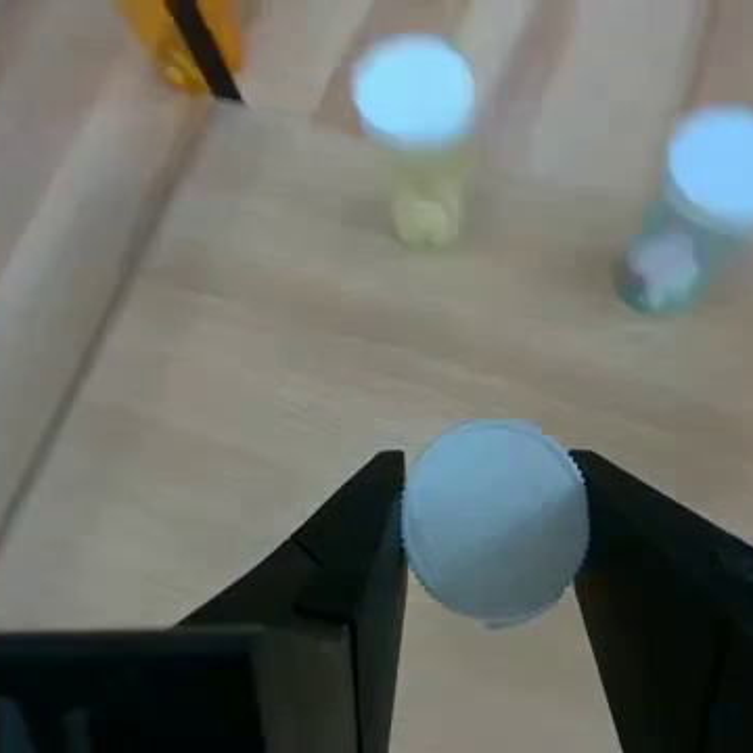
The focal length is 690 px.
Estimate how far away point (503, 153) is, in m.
0.27
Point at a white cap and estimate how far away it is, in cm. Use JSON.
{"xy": [411, 74], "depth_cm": 15.2}
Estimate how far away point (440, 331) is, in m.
0.20
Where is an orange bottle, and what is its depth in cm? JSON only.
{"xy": [160, 34], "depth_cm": 26.1}
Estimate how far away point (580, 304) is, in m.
0.20
